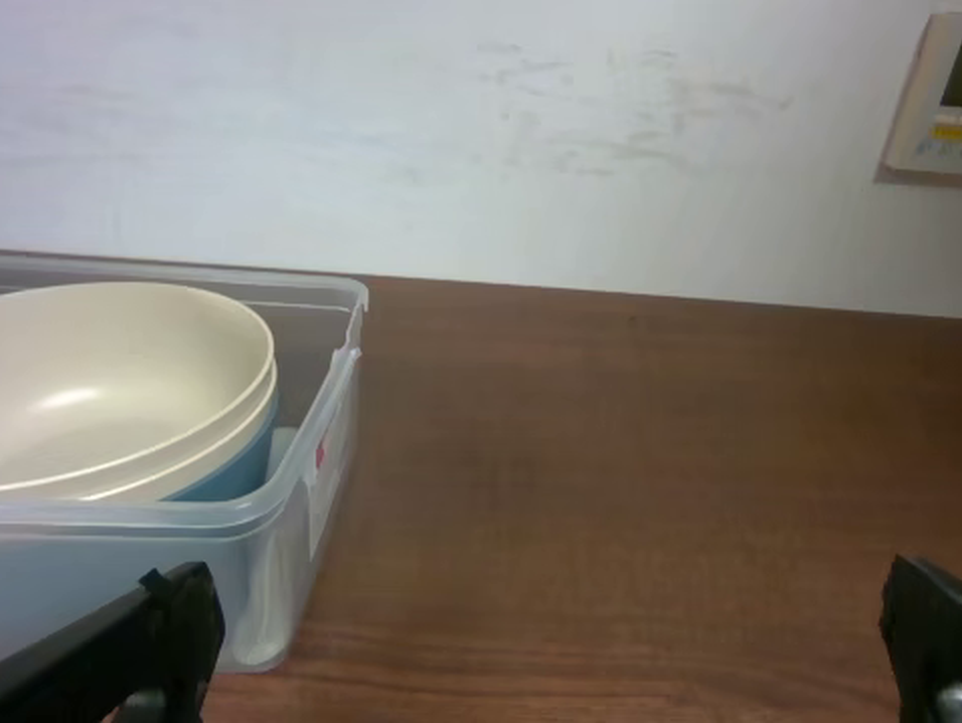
Sideways, where's the container at (11, 568) compared to the fingertips? -> left: 0.173 metres
If we only count the gripper's forward direction, how far is the container at (11, 568) from the fingertips? -> 0.092 metres
